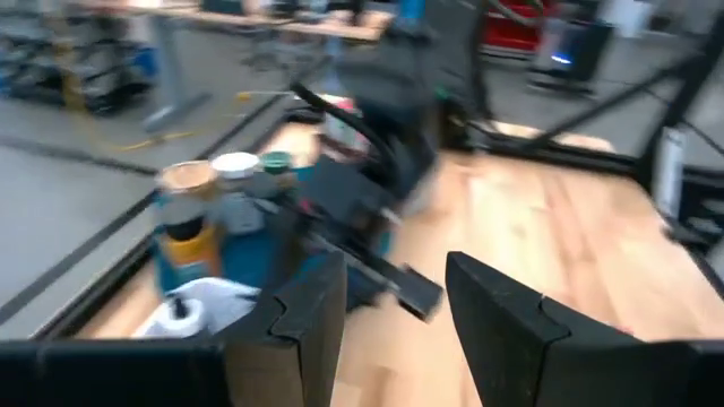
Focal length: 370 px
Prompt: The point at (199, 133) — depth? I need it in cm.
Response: 250.6

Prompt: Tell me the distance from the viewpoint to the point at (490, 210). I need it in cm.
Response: 59.3

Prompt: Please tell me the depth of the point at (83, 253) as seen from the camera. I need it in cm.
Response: 155.7

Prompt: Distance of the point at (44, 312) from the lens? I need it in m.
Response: 1.314

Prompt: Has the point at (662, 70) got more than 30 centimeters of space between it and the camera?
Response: Yes

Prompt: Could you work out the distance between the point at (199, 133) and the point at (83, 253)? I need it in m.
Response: 1.184

